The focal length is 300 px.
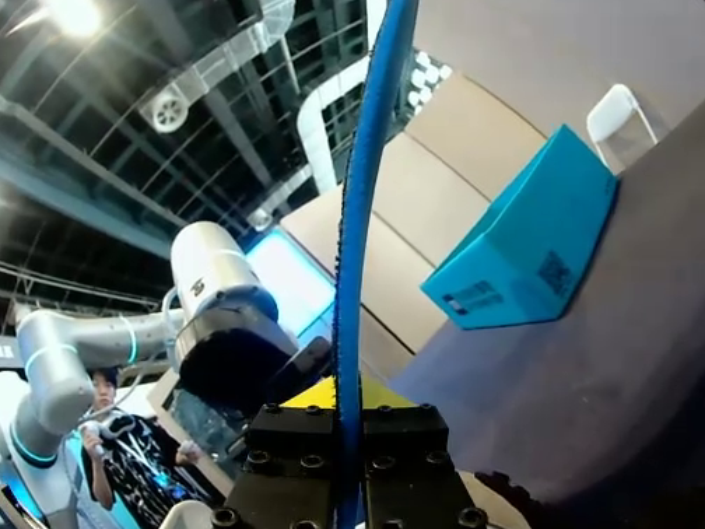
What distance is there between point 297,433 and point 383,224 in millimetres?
2264

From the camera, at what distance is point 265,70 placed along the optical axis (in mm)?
3828

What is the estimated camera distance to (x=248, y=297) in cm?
26.8

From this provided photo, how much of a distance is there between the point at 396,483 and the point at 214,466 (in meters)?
2.798

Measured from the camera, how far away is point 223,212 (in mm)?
5538

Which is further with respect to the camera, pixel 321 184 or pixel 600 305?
pixel 321 184

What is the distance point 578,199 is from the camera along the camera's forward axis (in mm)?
320

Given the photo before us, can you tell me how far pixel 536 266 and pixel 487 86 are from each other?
2.139m

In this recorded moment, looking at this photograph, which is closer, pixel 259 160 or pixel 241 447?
pixel 241 447

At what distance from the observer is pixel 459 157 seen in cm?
233.2

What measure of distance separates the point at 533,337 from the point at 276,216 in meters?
6.264

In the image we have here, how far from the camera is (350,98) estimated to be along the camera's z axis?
5.299 meters

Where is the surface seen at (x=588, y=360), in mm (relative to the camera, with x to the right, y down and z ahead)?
(206, 83, 186)

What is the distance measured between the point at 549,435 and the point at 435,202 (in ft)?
7.619

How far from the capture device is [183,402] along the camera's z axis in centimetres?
207.0

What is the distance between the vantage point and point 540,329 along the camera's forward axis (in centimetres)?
31.1

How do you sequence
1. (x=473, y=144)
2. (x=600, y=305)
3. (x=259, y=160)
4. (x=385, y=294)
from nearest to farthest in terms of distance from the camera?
(x=600, y=305) < (x=385, y=294) < (x=473, y=144) < (x=259, y=160)

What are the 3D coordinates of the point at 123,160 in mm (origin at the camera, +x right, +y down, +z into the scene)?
(-3348, -1548, 3159)

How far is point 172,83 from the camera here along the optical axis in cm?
245.6

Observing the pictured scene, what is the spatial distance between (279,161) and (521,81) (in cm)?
480.7

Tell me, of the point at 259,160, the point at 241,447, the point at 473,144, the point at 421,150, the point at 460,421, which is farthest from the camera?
the point at 259,160

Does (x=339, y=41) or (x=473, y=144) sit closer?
(x=473, y=144)

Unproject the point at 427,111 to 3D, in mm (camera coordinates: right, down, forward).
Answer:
(674, -1380, 2339)
